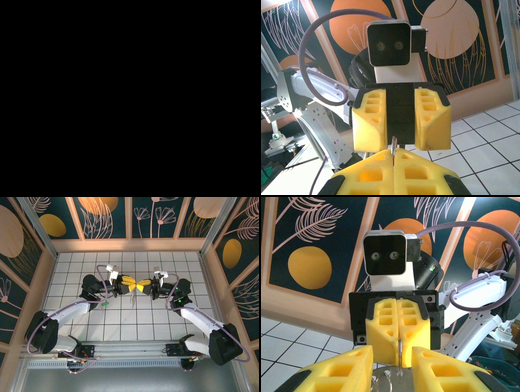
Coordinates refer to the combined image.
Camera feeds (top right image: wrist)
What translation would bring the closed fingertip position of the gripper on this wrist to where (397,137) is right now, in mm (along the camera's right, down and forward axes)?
(6, 7, 81)

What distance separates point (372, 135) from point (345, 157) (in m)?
0.407

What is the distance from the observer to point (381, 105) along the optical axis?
0.125m

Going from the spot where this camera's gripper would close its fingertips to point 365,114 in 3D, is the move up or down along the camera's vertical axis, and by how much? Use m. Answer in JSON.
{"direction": "up", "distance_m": 0.024}

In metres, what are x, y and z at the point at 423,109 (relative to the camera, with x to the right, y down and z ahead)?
(0.024, 0.008, 0.117)

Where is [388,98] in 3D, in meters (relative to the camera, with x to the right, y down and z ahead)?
(-0.002, -0.001, 0.170)

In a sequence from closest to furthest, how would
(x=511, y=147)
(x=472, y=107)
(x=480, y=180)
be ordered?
(x=480, y=180) → (x=511, y=147) → (x=472, y=107)

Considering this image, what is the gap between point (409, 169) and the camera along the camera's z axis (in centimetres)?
7.0

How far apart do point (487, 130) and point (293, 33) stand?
2.868 feet

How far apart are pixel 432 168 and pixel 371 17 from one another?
712 millimetres

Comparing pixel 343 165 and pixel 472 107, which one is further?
pixel 472 107

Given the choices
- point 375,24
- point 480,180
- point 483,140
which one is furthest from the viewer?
point 483,140

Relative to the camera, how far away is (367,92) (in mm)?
149

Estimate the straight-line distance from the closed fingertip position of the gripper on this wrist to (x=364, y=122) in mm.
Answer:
31

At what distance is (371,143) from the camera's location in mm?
106

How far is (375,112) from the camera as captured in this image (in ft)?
0.409

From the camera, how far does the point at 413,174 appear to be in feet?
0.236

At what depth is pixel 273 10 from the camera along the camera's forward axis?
64.5 cm

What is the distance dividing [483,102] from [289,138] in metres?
1.397

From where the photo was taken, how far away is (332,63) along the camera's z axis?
2.344 ft

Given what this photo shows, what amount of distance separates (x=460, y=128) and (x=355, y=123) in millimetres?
650

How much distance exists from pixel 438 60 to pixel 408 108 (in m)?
0.615

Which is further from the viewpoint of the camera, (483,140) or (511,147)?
(483,140)

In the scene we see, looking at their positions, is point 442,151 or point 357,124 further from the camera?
point 442,151

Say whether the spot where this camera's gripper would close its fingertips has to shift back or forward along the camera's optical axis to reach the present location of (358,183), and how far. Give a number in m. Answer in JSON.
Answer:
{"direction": "back", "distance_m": 0.034}

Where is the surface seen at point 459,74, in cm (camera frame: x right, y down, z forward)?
(31.9, -11.6, 73.9)

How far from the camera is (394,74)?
0.588 ft
